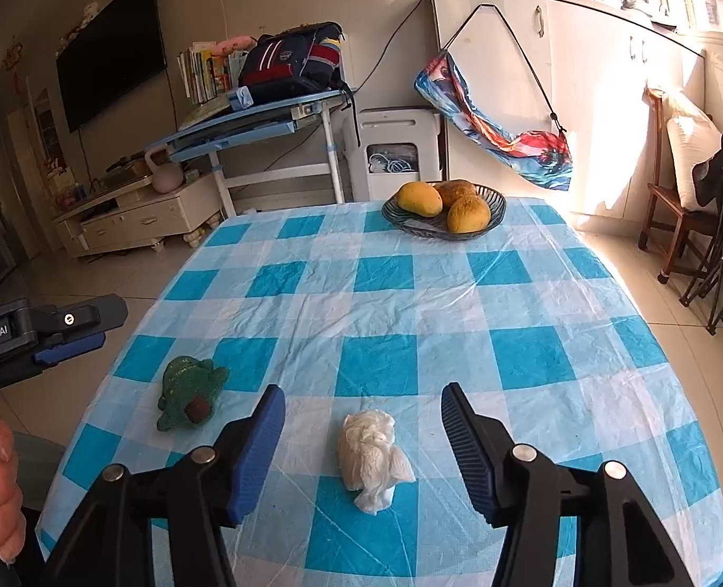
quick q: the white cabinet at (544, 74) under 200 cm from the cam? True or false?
True

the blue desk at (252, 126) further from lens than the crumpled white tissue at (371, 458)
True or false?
True

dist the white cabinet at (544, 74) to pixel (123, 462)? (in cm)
Looks like 135.2 cm.

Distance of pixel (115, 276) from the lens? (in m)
1.433 m from the camera.

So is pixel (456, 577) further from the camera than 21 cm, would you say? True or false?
False

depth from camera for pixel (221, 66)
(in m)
I'd say 1.107 m.

